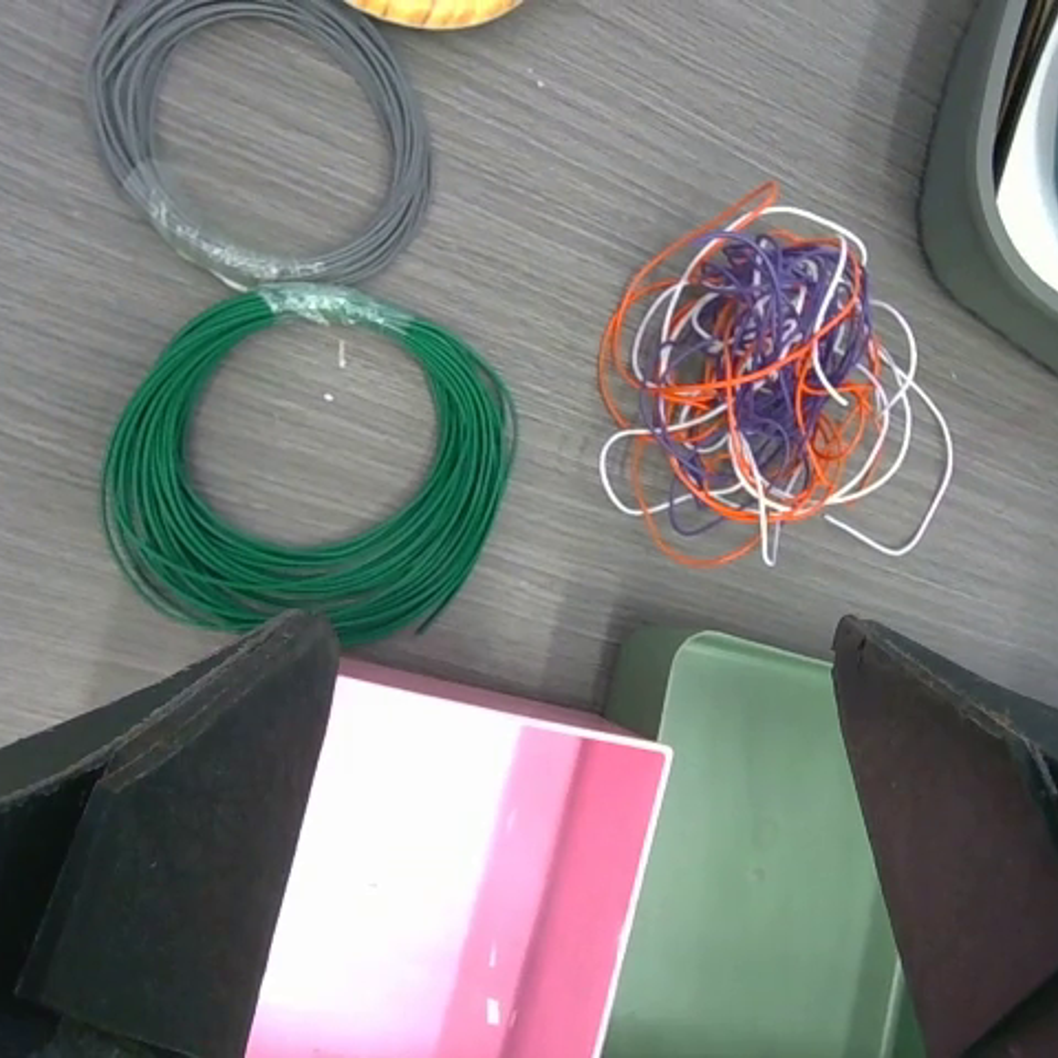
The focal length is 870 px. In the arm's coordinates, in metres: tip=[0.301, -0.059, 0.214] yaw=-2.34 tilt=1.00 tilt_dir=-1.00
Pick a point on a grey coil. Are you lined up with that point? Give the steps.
Grey coil: at (258, 133)
Going straight down, the gripper lands at: (410, 622)
Gap right in the image ≈ -0.061 m
Gap up in the image ≈ 0.182 m
Image right, in the arm's axes = (cos(yaw), sin(yaw)) = (cos(-2.34), sin(-2.34)) = (-0.696, -0.718)
Image up, in the arm's axes = (-sin(yaw), cos(yaw)) = (0.718, -0.696)
Move = gap right · image right + gap up · image up = -0.061 · (-0.696, -0.718) + 0.182 · (0.718, -0.696) = (0.173, -0.083) m
Goal = tip + move = (0.301, -0.059) + (0.173, -0.083) = (0.474, -0.142) m
Length of the move = √(0.173² + (-0.083)²) = 0.192 m
Lined up (within 0.02 m)? 0.192 ≥ 0.02, so no
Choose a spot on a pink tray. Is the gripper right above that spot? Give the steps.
Pink tray: at (468, 882)
Going straight down, the gripper lands at: (410, 622)
Gap right in the image ≈ 0.025 m
Gap up in the image ≈ -0.101 m
Image right, in the arm's axes = (cos(yaw), sin(yaw)) = (cos(-2.34), sin(-2.34)) = (-0.696, -0.718)
Image up, in the arm's axes = (-sin(yaw), cos(yaw)) = (0.718, -0.696)
Move = gap right · image right + gap up · image up = 0.025 · (-0.696, -0.718) + (-0.101) · (0.718, -0.696) = (-0.090, 0.052) m
Goal = tip + move = (0.301, -0.059) + (-0.090, 0.052) = (0.211, -0.007) m
Length of the move = √((-0.090)² + 0.052²) = 0.104 m
Lined up (within 0.02 m)? 0.104 ≥ 0.02, so no
